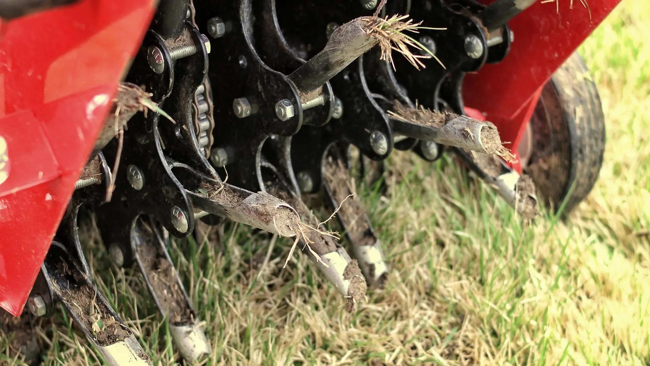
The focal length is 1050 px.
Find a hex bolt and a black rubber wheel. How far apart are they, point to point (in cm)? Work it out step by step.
Hex bolt: at (173, 54), depth ≈ 76.4 cm
Black rubber wheel: at (566, 137), depth ≈ 106.1 cm
Offset across the image ≈ 35.6 cm
Depth offset = 106.1 - 76.4 = 29.7 cm
Total distance = √(offset across the image² + depth offset²) = √(35.6² + 29.7²) = 46.4 cm
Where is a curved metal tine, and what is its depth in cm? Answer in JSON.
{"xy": [321, 245], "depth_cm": 85.4}
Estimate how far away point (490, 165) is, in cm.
96.1
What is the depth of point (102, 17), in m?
0.664
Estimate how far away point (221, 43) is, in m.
0.857
